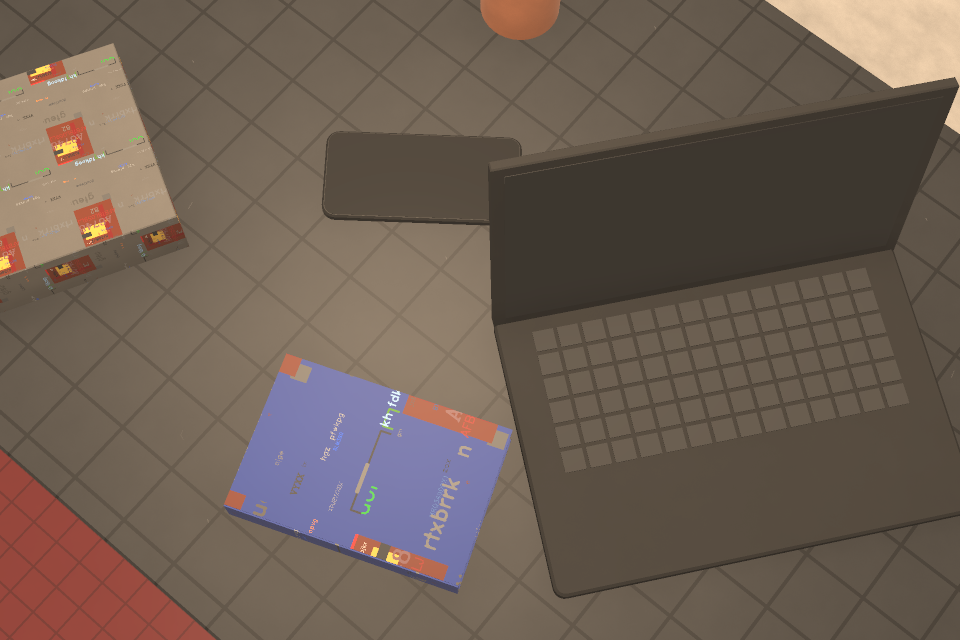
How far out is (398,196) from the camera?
1132mm

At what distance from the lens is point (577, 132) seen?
116.4 centimetres

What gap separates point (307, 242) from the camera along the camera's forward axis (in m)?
1.126

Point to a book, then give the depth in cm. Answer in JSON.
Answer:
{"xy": [370, 472], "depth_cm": 103.6}

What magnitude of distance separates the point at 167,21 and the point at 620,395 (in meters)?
0.484

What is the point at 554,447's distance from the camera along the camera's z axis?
3.482 feet

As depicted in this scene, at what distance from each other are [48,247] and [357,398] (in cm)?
25.1

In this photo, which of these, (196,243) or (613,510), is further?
(196,243)

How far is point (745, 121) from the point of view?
944mm

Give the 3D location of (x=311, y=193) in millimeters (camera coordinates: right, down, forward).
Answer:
(-133, -100, 1140)

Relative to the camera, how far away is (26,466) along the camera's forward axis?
1060mm

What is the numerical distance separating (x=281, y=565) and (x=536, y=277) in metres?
0.276

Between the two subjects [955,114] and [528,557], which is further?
[955,114]

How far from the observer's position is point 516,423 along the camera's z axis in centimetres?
106.9

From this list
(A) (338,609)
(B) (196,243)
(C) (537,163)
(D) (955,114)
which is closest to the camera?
(C) (537,163)

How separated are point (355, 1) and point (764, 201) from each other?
39.5 centimetres

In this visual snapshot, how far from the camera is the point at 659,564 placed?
1.033 metres

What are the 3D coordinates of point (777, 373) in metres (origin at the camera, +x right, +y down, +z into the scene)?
(0.222, 0.040, 1.083)
